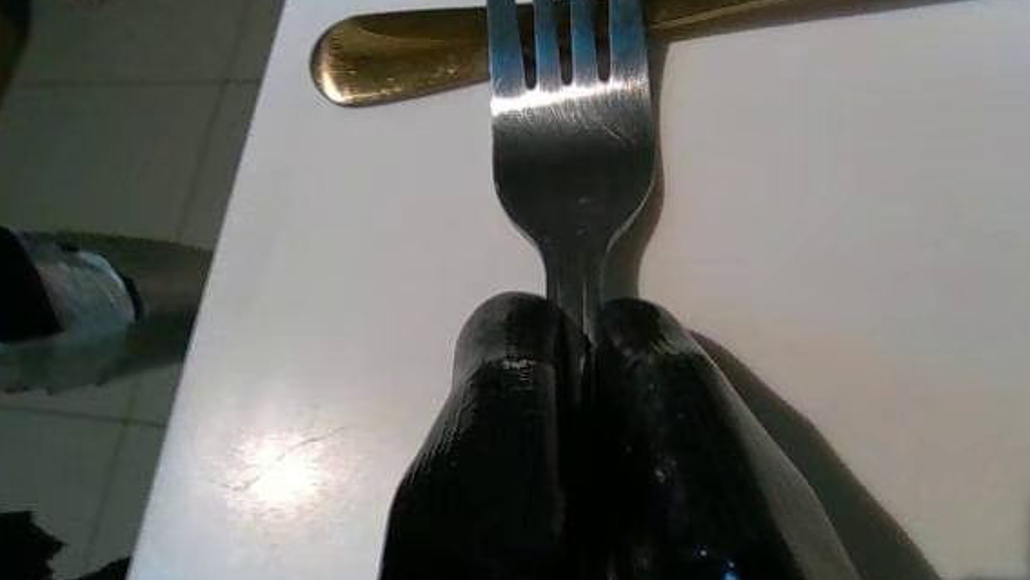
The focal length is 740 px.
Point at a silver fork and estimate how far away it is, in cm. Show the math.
Location: (576, 153)
Opposite edges: (494, 94), (650, 85)
Size in the image = sqrt((650 - 494)**2 + (94 - 85)**2) = 156 px
True size ~ 2.5 cm
Depth = focal length * true size / size in the image = 740 * 2.5 / 156 = 11.9 cm
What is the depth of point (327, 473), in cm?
10.5
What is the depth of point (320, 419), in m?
0.11
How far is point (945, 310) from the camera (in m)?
0.09
